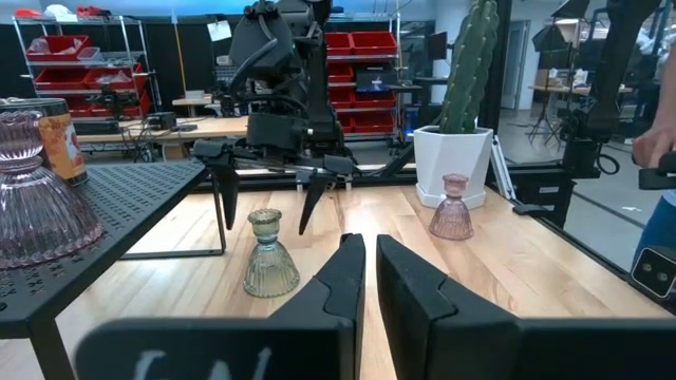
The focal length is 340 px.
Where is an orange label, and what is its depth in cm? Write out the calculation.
Location: (57, 130)
Edges: (52, 116), (71, 178)
Span in the image = √((71 − 52)² + (178 − 116)²) = 65 px
Physical span ≈ 6.5 cm
Depth = focal length × physical span / span in the image = 340 × 6.5 / 65 = 34.0 cm
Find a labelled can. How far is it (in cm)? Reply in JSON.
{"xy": [61, 154], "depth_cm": 35.7}
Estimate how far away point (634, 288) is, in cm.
39.7
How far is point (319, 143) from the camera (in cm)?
72.9
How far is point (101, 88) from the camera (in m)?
2.616
